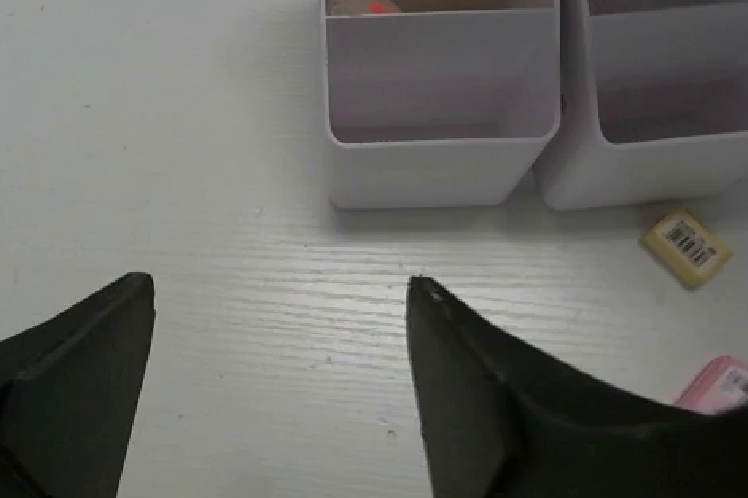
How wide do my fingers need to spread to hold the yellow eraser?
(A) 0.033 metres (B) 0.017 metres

(A)

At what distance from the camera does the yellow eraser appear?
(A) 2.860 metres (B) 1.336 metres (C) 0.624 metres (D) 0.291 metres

(D)

